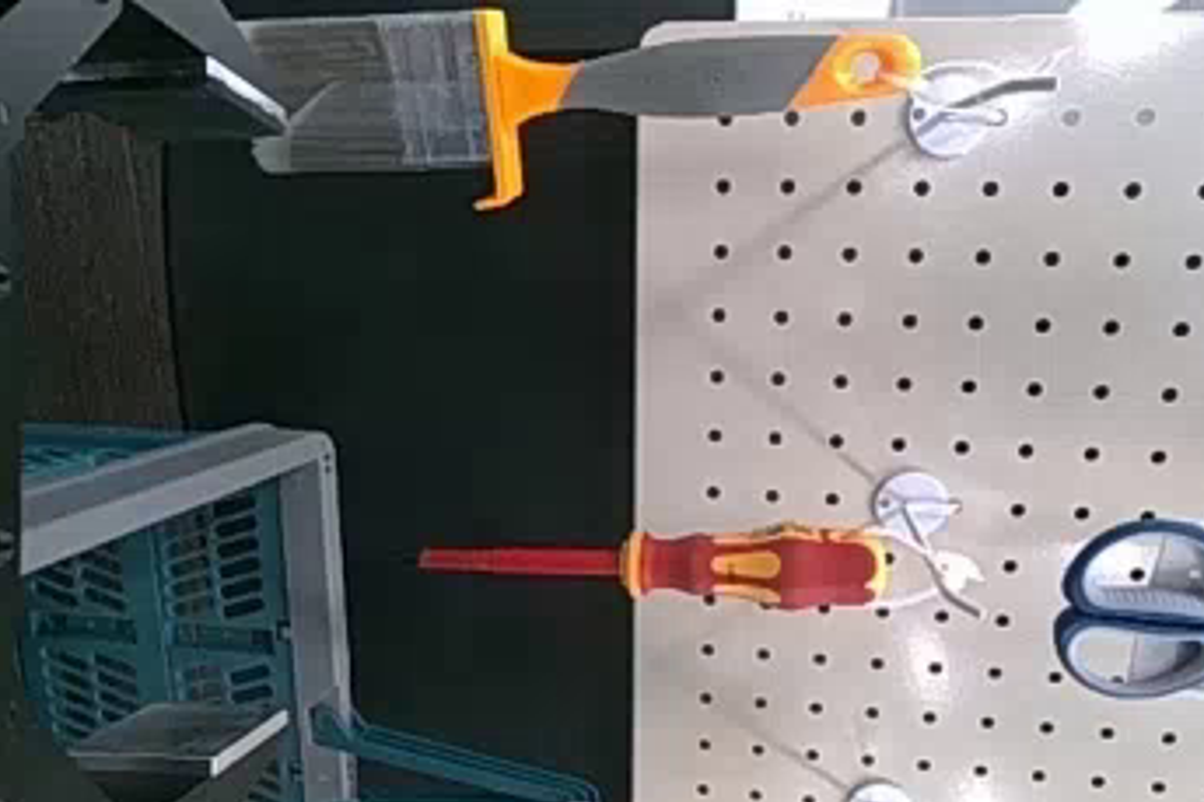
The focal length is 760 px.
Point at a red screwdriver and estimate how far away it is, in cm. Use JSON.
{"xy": [792, 569], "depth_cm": 27.9}
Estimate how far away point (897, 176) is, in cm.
33.0
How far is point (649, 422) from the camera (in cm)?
37.1
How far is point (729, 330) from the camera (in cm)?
35.5
